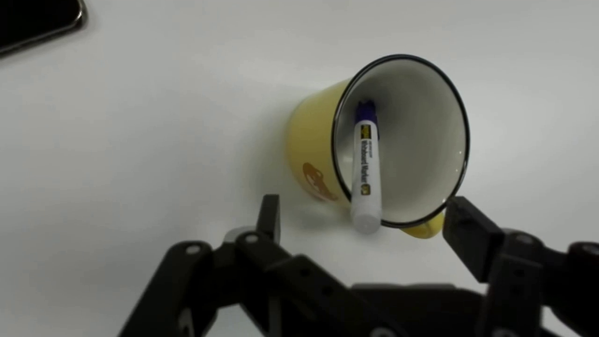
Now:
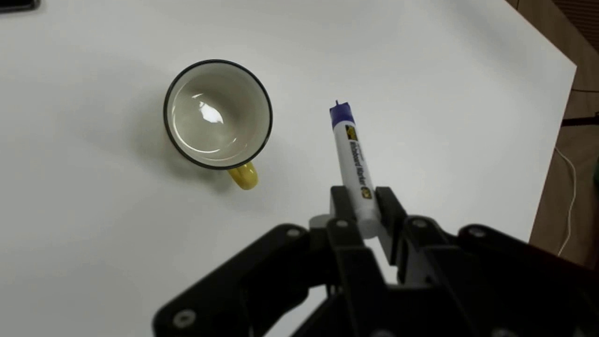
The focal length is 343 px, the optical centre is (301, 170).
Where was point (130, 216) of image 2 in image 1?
hidden
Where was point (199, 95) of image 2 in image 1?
hidden
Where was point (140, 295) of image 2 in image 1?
out of view
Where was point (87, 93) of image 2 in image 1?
[179, 138]
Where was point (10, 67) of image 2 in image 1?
[69, 125]
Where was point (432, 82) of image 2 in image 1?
[580, 18]
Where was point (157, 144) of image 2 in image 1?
[280, 187]
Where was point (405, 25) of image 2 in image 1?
out of view
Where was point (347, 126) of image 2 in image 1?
moved
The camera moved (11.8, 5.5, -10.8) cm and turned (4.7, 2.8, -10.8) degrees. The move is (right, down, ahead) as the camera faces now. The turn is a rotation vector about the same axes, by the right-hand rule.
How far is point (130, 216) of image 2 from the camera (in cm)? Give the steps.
Match in image 1: hidden, so can't triangulate
Depth by eye ≈ 35.0 cm
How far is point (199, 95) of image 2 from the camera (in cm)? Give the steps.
Match in image 1: hidden, so can't triangulate
Depth by eye ≈ 35.6 cm
